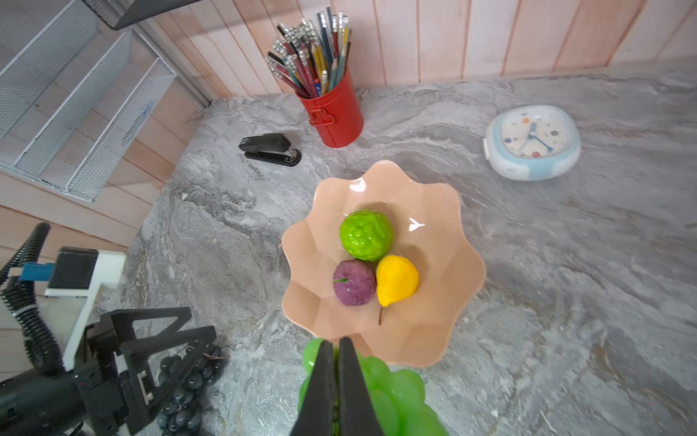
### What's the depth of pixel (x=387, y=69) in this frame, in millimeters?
Maybe 498 mm.

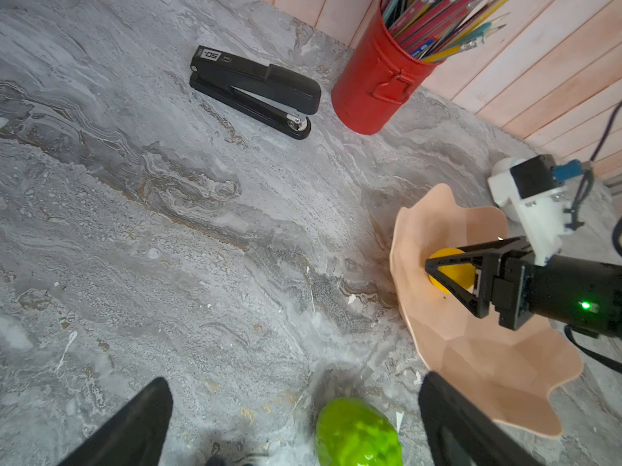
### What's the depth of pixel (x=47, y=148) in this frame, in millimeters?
Maybe 231 mm.

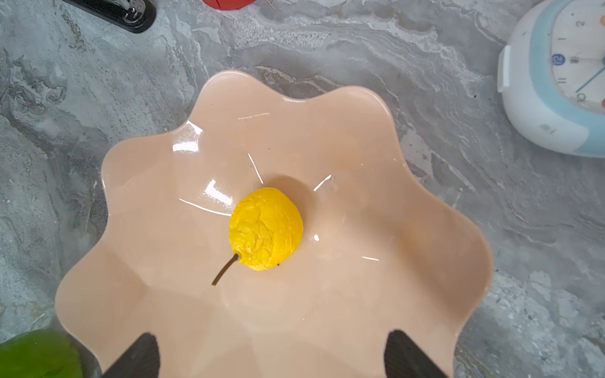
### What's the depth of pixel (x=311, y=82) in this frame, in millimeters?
Maybe 256 mm.

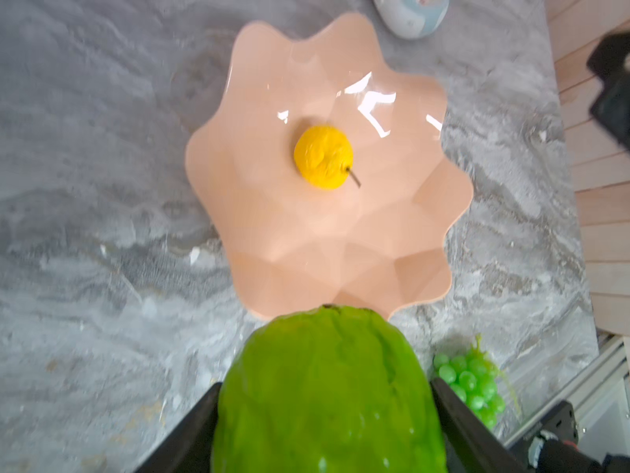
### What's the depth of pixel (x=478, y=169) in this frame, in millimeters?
Maybe 366 mm.

